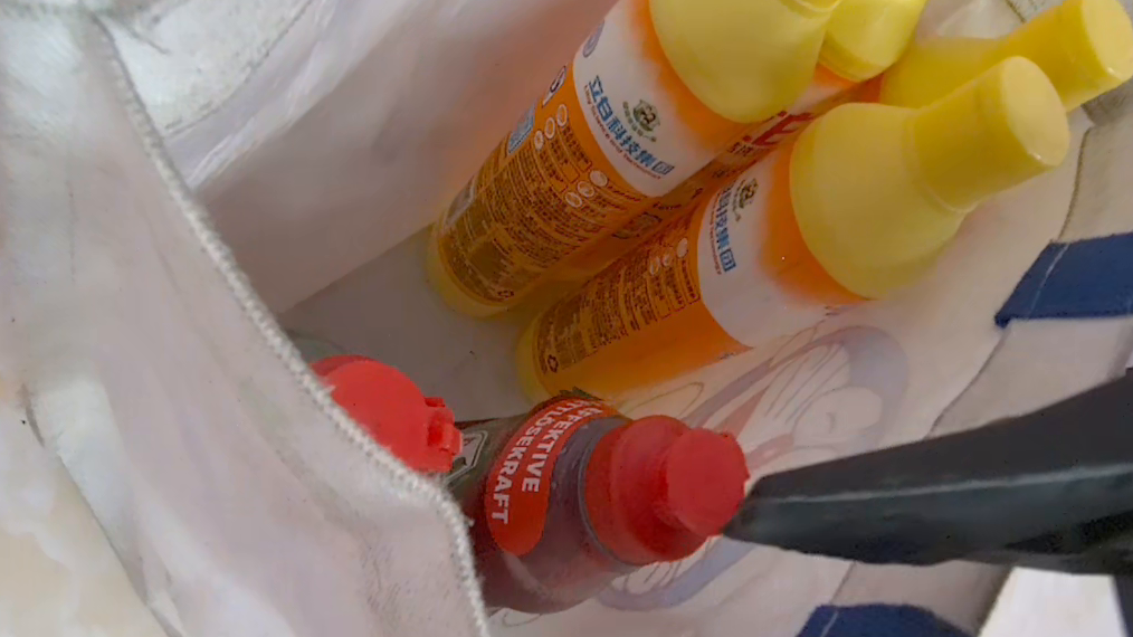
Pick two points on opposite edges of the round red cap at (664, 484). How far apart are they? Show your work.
Actual size ≈ 3.1 cm
Endpoints: (640, 563), (683, 424)
Size in pixels = √((683 - 640)² + (563 - 424)²) = 145 px
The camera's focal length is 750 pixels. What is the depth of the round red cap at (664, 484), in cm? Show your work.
Depth = focal length × actual size / size in pixels = 750 × 3.1 / 145 = 16.0 cm
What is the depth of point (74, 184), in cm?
11.1
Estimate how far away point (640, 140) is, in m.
0.232
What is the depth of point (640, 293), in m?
0.281
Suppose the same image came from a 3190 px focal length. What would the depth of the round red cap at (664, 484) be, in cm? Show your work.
Depth = focal length × actual size / size in pixels = 3190 × 3.1 / 145 = 68.2 cm
